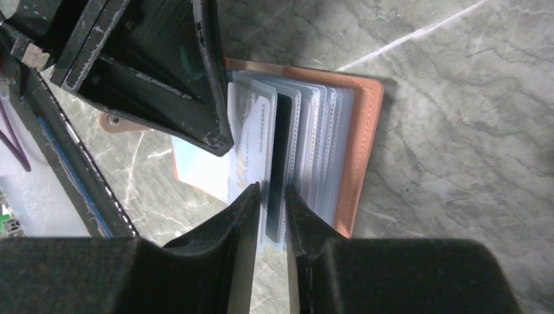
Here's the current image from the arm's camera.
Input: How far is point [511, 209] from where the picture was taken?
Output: Point [511, 209] sits about 4.7 in away.
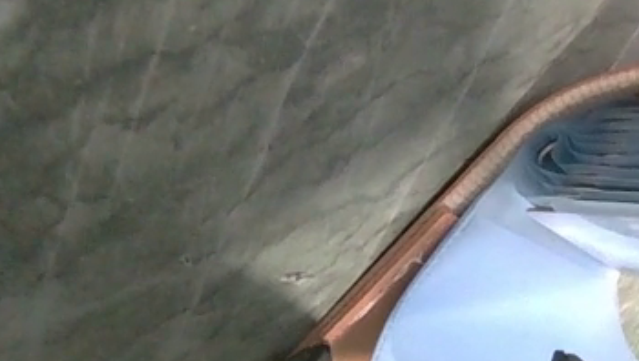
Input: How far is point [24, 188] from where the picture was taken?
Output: Point [24, 188] sits about 3.6 in away.
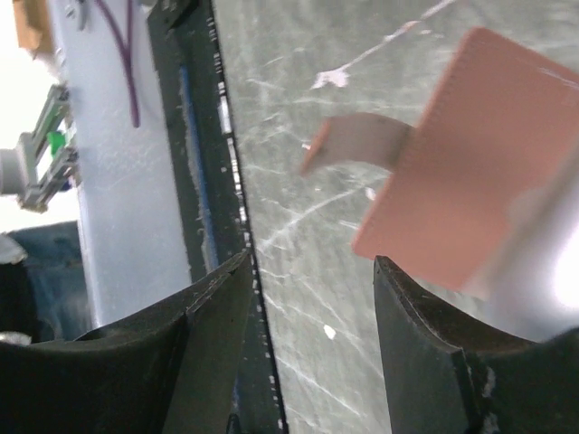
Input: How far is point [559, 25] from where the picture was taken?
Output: Point [559, 25] sits about 6.2 in away.
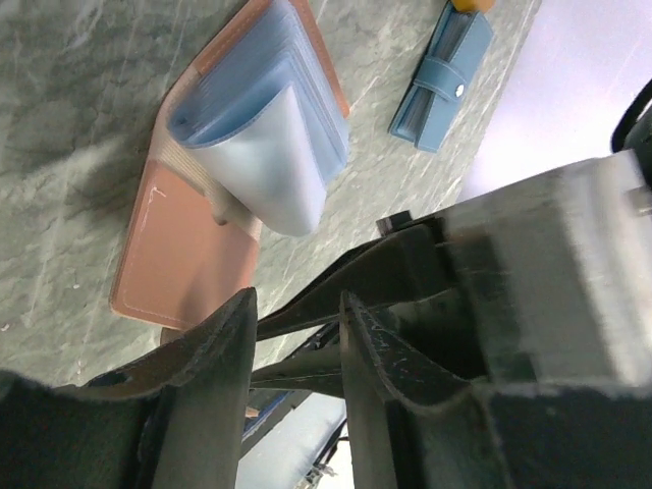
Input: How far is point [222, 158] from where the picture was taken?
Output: Point [222, 158] sits about 7.0 in away.
